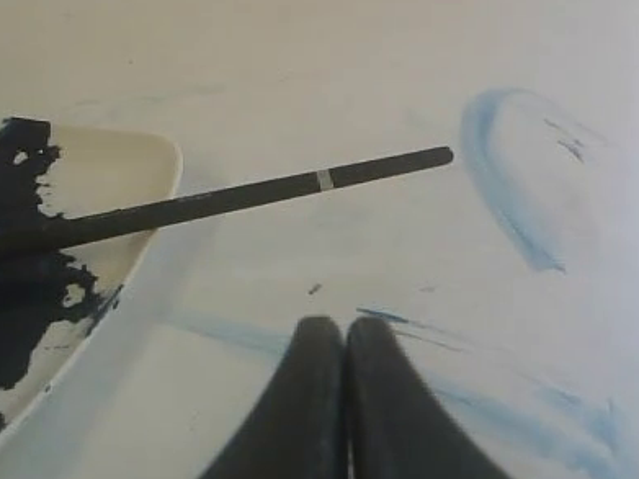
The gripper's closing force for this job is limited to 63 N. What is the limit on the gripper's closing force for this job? The gripper's closing force is limited to 63 N.
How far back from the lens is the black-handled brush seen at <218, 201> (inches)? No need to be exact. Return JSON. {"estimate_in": 16}
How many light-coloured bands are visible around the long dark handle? There is one light-coloured band visible around the handle.
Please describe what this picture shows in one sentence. A long, dark, stick-like handle with a light band rests across the rim of a cream-coloured tray stained with black, on a pale surface marked with blue and dark smears, with dark gripper fingers at the lower edge.
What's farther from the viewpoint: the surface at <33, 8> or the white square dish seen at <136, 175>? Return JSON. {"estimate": "surface at <33, 8>"}
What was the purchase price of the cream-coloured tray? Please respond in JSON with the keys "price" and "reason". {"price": null, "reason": "The purchase price of the tray cannot be determined from the photo."}
